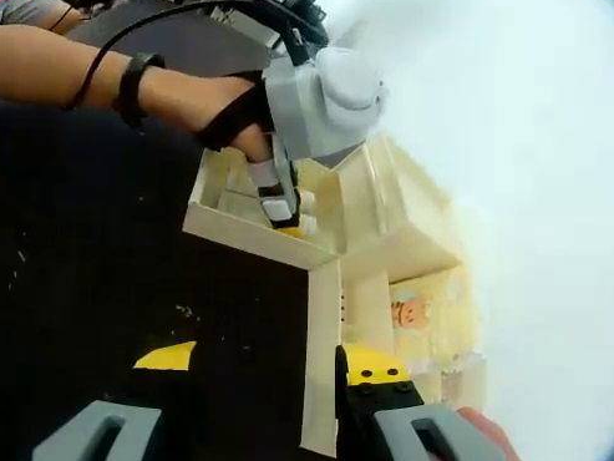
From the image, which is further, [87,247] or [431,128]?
[431,128]

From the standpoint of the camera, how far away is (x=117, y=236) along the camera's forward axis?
0.623ft

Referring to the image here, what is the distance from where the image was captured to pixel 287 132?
0.552ft

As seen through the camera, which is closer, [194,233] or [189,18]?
[194,233]

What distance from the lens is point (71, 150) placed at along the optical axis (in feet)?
0.583

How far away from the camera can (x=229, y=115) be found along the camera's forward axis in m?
0.161

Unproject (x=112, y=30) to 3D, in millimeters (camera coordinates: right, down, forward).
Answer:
(-321, -352, 261)

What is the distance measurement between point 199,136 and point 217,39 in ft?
1.479

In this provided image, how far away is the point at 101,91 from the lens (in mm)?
138

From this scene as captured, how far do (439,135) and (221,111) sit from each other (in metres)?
0.466

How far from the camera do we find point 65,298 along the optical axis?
0.137 m

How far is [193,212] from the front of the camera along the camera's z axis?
0.213 m

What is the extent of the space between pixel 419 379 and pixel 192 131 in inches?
13.69

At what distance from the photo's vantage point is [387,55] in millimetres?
677

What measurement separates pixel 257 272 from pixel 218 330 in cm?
7.8

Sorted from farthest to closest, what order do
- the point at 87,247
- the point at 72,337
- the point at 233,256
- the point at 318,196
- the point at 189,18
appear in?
the point at 189,18
the point at 318,196
the point at 233,256
the point at 87,247
the point at 72,337

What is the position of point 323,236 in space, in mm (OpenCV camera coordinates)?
(20, 7, 329)
